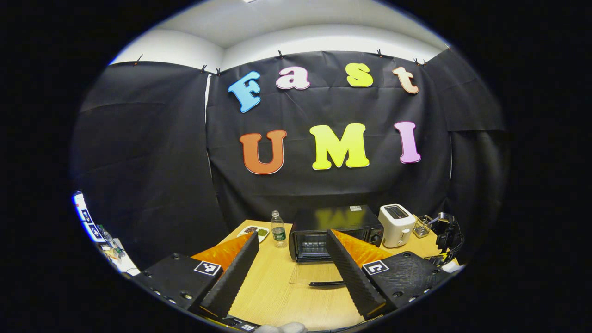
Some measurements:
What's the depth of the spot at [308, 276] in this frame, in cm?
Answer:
38.2 centimeters, roughly.
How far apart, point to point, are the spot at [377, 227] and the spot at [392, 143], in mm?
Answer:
That's roughly 606 millimeters.
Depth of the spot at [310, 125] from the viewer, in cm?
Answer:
The camera is 83.1 centimeters from the spot at [310, 125].
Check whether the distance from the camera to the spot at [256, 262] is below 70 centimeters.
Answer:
Yep
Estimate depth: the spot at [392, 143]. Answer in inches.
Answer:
28.5 inches, roughly.
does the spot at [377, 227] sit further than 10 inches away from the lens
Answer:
Yep
